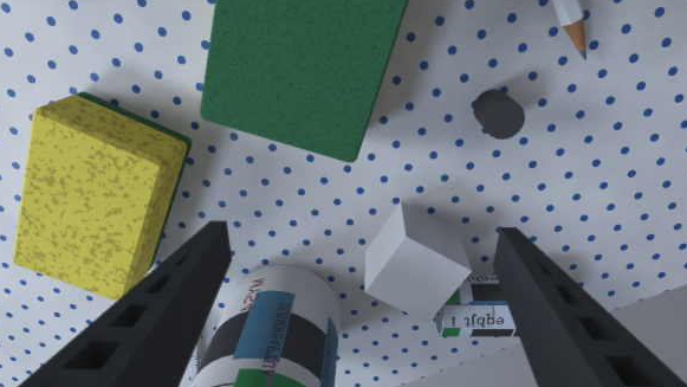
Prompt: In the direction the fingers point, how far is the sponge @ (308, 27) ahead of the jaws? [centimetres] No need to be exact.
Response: 7 centimetres

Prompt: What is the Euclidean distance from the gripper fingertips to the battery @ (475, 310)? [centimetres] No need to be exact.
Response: 13 centimetres

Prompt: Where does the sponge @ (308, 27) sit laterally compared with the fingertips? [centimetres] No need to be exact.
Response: 2 centimetres left

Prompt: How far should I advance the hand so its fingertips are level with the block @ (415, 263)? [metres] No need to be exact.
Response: 0.07 metres

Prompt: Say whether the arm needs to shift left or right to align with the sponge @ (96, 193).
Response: left

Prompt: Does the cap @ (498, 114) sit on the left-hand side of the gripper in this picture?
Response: no

